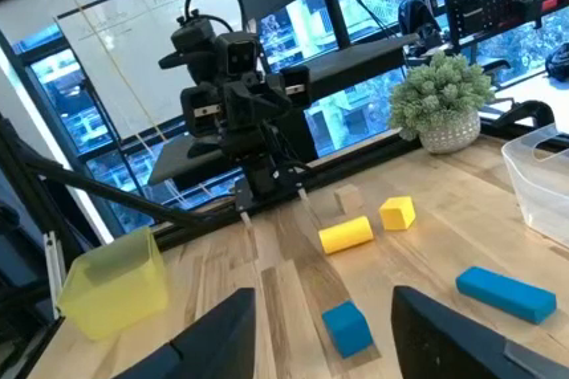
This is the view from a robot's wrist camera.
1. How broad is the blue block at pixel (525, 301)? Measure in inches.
That'd be about 1.0 inches.
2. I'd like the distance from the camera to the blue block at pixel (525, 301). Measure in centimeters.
That's 32.2 centimeters.
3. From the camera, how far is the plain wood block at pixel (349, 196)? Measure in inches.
24.1 inches or so.
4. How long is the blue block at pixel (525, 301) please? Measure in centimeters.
About 7.5 centimeters, I think.
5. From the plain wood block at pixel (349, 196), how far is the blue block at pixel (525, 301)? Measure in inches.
roughly 12.6 inches
